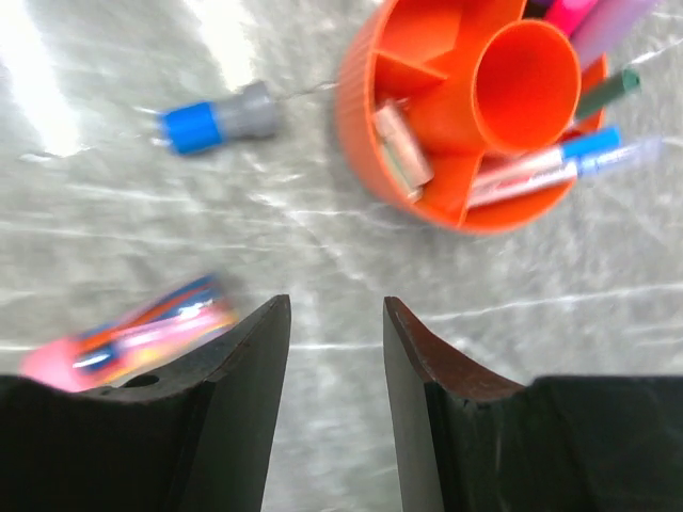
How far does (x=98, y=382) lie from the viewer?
250 millimetres

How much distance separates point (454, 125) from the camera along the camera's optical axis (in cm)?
21.3

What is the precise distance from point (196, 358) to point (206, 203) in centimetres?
21.1

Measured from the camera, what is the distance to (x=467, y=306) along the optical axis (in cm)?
36.2

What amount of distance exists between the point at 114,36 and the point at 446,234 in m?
0.264

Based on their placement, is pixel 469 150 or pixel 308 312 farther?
pixel 308 312

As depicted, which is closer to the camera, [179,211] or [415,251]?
[179,211]

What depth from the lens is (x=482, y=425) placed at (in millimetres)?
46

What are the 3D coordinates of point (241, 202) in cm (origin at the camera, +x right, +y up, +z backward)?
(-7.4, 3.6, -29.0)

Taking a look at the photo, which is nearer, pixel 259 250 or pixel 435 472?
pixel 435 472

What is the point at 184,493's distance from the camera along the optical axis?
0.215 feet

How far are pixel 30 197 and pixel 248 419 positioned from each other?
245 mm

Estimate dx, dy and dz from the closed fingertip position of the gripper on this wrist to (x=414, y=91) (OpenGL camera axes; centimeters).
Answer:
(4.2, 10.9, -8.4)

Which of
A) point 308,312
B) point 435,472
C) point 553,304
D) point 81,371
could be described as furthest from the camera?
point 553,304

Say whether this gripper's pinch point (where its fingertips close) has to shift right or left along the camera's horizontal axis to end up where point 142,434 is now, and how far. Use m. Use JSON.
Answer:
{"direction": "left", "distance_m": 0.019}

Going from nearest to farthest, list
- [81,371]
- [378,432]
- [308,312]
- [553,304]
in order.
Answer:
[81,371]
[308,312]
[378,432]
[553,304]

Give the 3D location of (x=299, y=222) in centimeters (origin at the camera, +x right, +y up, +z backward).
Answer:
(-3.6, 2.3, -30.4)

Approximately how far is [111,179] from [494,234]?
289 millimetres

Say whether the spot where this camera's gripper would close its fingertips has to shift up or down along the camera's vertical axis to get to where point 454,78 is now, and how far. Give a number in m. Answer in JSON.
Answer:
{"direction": "up", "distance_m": 0.104}

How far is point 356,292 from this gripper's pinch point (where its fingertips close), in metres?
0.180

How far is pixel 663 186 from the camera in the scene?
0.396m

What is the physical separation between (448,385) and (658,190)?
43.5 centimetres

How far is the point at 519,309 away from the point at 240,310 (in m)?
0.244

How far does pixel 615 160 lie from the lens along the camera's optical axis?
23.3 centimetres

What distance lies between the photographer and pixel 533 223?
36.3 cm

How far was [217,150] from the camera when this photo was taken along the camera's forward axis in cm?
27.8

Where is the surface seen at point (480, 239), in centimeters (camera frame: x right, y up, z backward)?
(11.0, 1.2, -35.1)
